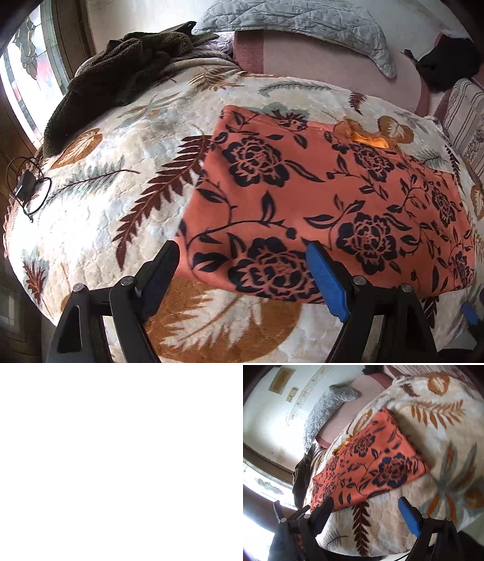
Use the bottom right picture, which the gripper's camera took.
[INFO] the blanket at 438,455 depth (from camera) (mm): 111
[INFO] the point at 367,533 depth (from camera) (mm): 156
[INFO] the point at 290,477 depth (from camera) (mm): 1096
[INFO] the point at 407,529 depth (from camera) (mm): 110
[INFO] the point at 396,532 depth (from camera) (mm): 121
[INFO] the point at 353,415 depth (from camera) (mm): 582
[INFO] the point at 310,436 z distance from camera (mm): 607
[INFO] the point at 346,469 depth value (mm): 257
